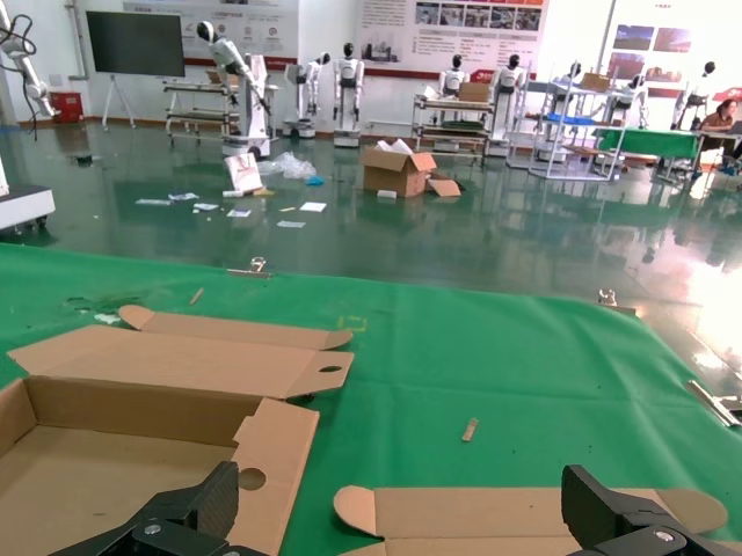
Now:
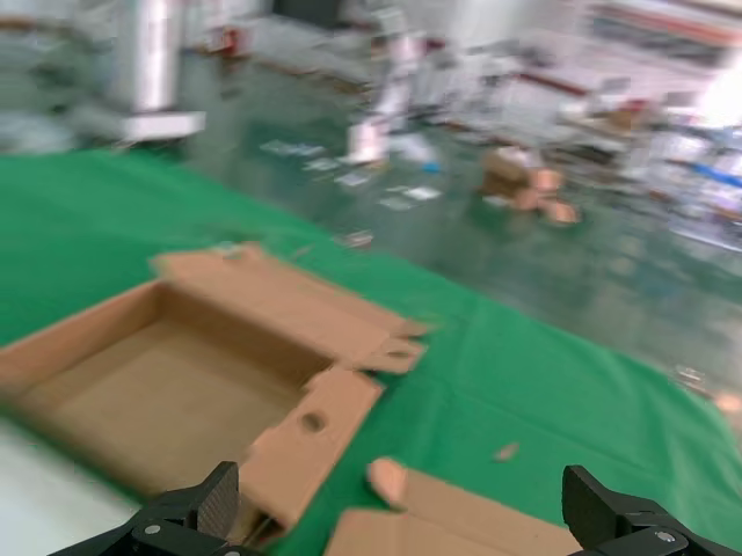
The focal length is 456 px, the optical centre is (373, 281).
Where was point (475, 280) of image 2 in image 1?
[390, 274]
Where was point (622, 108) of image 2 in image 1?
[470, 81]
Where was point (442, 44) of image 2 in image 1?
[289, 60]
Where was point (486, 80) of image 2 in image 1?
[341, 85]
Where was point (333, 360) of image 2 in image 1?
[259, 400]
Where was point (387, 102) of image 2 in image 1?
[255, 127]
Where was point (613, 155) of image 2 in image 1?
[477, 124]
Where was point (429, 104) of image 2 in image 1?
[298, 119]
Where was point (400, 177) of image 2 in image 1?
[289, 196]
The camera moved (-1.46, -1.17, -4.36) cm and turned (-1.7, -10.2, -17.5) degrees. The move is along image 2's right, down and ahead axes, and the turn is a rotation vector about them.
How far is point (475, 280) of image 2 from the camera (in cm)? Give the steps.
Same point in image 1: (390, 274)
Lens distortion: small
Without the rotation = (390, 274) rotated by (1.7, 10.2, 17.5) degrees = (475, 278)
Shift in y = 278 - 280 = -2 px, too small to triangulate
Depth by eye ≈ 272.7 cm
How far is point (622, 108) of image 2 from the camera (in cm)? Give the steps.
Same point in image 1: (470, 81)
Lens distortion: small
Without the rotation = (470, 81) rotated by (1.7, 10.2, 17.5) degrees = (624, 105)
Shift in y = 105 - 108 = -3 px, too small to triangulate
Depth by eye ≈ 507.8 cm
